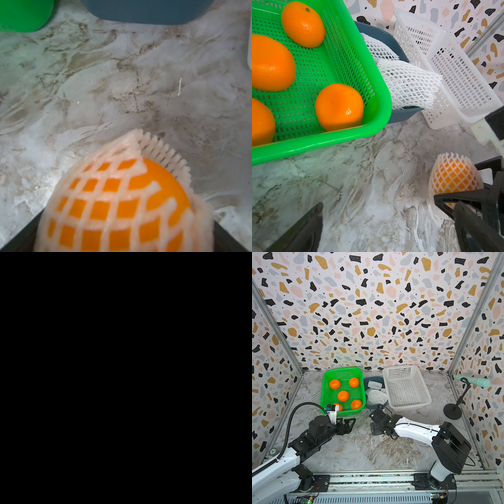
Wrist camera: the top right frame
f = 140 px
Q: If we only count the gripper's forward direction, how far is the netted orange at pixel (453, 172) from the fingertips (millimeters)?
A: 99 millimeters.
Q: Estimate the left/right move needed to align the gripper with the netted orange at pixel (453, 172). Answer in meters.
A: 0.098 meters to the right.
